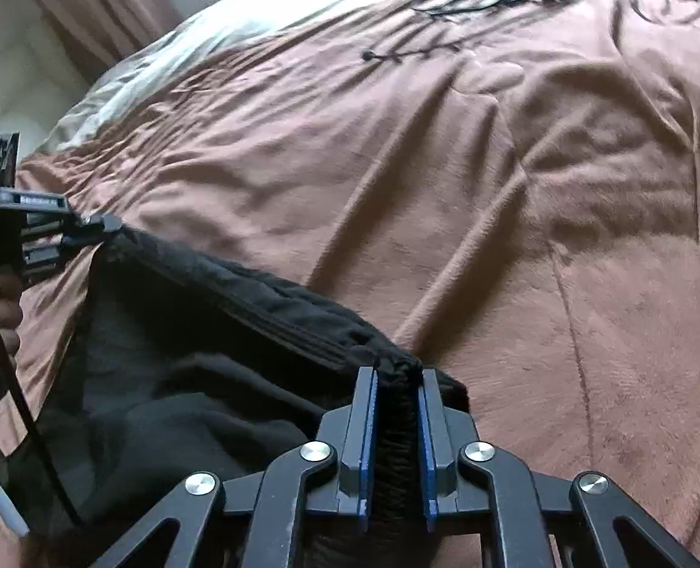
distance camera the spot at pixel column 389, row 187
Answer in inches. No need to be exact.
about 9 inches

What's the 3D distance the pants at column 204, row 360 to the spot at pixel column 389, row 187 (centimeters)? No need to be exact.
about 14 centimeters

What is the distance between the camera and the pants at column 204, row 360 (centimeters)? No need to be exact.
about 19 centimeters

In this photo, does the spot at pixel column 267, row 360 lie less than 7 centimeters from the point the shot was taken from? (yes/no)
no

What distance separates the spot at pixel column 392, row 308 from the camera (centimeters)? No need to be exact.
about 19 centimeters

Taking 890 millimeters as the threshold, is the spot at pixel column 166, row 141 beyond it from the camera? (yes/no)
no

